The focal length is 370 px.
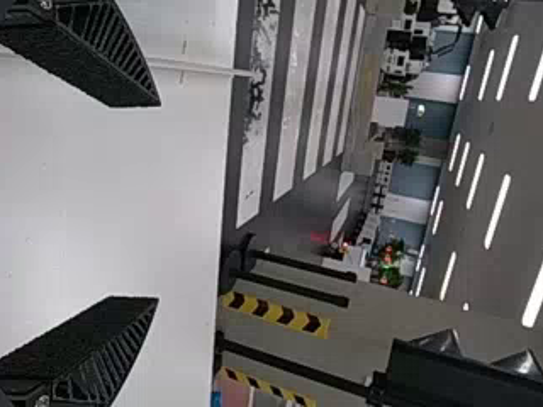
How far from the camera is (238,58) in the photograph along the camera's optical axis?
2.164m

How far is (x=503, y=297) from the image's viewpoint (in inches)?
182.86

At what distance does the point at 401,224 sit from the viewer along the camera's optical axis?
1423.9 cm

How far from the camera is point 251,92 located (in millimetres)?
2445

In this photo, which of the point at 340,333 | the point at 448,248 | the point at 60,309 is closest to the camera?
the point at 60,309

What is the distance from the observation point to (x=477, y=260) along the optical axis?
6258mm

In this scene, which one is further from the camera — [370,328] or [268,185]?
[268,185]

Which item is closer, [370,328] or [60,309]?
[60,309]

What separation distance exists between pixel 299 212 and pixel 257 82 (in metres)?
2.187

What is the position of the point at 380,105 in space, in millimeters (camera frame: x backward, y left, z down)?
(-8154, -2470, -2203)

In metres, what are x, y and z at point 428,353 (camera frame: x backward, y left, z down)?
(-1.593, -0.697, 0.667)

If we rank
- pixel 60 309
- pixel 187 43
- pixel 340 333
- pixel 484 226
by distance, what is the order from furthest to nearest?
1. pixel 484 226
2. pixel 340 333
3. pixel 187 43
4. pixel 60 309

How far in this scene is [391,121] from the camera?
836.4 centimetres

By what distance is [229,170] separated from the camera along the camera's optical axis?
2392 mm

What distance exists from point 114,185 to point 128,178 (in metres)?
0.022

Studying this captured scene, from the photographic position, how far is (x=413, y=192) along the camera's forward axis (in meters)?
13.967

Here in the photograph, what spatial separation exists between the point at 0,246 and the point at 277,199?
10.469 feet

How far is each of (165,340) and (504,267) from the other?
5.413 m

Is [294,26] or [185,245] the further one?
[294,26]

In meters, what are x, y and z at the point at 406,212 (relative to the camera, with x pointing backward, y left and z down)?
(-14.143, -5.286, 0.363)

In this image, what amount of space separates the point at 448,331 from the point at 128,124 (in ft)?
6.158

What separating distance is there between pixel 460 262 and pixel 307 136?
5.297 m

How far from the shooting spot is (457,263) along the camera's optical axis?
25.318ft
